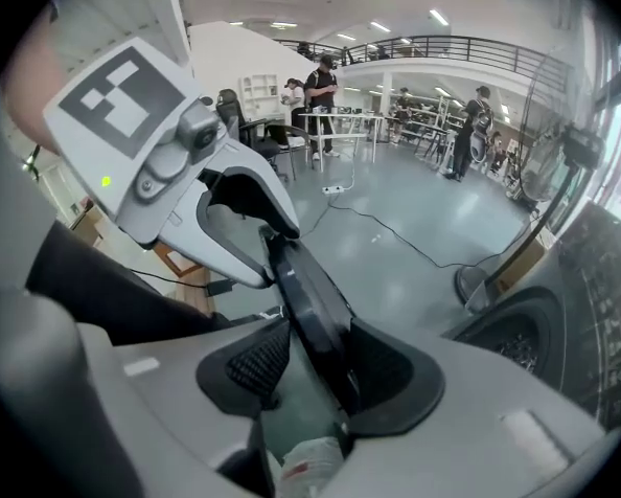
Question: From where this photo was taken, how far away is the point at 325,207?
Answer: 4.9 feet or so.

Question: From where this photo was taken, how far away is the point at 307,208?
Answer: 4.9 feet or so.

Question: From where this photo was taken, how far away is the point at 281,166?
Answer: 7.6 feet or so.

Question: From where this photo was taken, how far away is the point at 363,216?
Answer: 4.5 feet or so.

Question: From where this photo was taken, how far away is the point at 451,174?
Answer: 7.1 feet or so.

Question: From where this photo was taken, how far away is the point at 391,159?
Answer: 8.5 feet or so.

